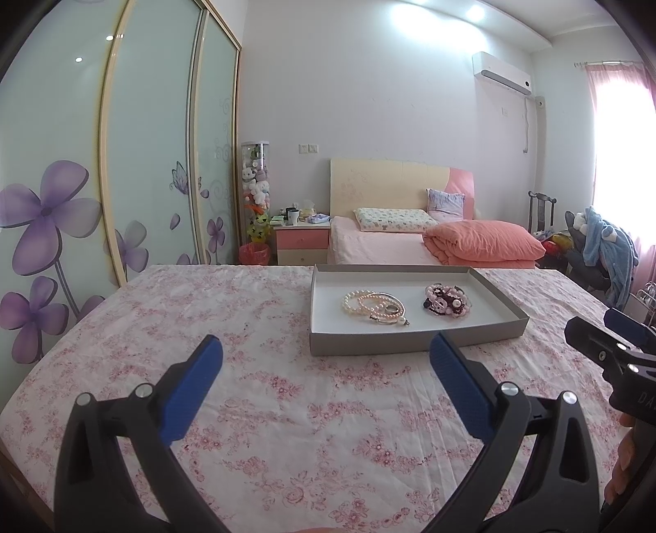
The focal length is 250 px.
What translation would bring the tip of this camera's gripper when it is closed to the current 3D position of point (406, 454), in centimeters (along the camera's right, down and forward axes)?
(6.8, 12.5, 3.4)

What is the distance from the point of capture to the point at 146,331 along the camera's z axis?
11.76 inches

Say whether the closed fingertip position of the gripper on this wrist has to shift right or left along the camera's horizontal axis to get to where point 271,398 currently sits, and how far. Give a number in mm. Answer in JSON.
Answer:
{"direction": "left", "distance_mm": 56}

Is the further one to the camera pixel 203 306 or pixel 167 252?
pixel 167 252

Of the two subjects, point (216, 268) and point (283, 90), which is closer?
point (216, 268)

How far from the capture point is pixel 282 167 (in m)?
2.177

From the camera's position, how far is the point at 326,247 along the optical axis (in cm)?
210.1

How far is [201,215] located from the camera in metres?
1.524

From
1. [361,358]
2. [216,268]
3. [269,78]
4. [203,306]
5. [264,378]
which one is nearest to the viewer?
[264,378]

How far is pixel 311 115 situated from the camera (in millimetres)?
2007

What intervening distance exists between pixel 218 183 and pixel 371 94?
5.256 ft

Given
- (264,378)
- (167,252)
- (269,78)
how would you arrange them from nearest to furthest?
(264,378)
(167,252)
(269,78)

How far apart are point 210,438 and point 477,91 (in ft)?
10.509

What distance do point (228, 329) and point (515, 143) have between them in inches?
131.08

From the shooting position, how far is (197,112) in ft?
3.985

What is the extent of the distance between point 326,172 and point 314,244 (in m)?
0.703

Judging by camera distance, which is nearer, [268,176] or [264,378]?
[264,378]

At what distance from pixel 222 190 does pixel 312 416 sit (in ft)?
6.666

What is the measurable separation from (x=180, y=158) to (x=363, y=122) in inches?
63.86

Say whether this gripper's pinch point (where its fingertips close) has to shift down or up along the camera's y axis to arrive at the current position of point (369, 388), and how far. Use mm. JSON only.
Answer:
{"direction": "down", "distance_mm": 92}

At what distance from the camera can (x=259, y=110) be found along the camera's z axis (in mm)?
1955

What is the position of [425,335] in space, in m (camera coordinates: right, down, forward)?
(0.118, 0.082, 0.278)

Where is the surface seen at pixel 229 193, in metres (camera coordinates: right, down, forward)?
(-0.871, -0.664, 2.067)

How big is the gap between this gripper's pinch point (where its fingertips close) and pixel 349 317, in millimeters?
238

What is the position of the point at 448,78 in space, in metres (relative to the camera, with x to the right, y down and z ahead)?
(1.258, -1.969, 1.834)

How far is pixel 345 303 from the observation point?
38.9cm

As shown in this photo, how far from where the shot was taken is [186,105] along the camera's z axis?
1130mm
